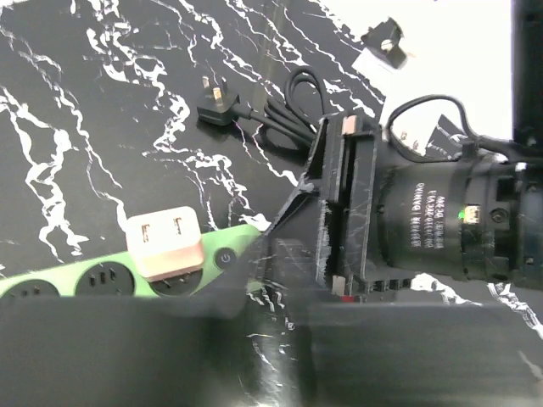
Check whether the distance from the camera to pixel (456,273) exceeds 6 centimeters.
Yes.
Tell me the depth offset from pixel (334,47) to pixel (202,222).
-12.2 centimeters.
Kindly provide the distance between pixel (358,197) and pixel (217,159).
17.4 centimeters.
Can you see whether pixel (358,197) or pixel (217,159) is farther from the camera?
Pixel (217,159).
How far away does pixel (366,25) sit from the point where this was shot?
42.7 centimeters.
